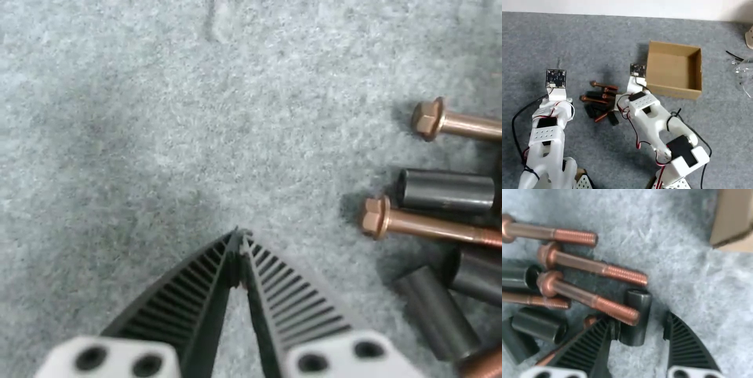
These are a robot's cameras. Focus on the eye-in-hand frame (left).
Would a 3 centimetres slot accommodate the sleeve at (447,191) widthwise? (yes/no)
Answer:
yes
